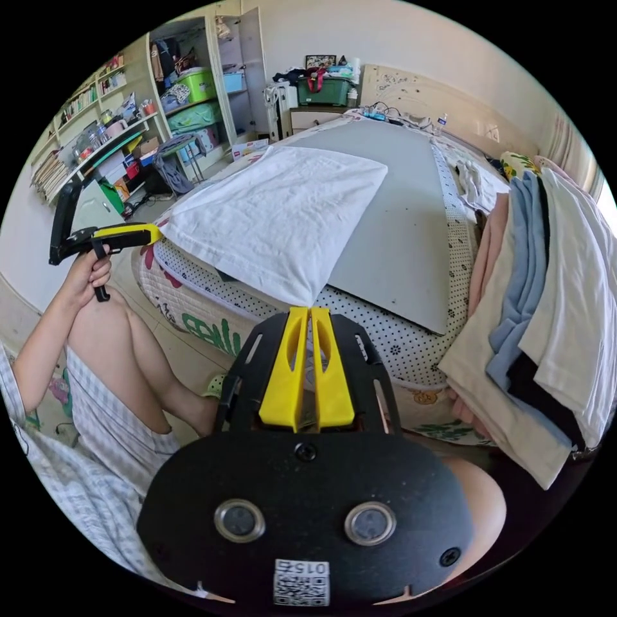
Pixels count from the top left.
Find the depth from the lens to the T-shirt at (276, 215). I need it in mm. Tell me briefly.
Roughly 289 millimetres.
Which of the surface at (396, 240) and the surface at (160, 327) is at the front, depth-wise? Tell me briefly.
The closer one is the surface at (396, 240).
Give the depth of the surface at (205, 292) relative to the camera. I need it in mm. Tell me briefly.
Around 301 millimetres.
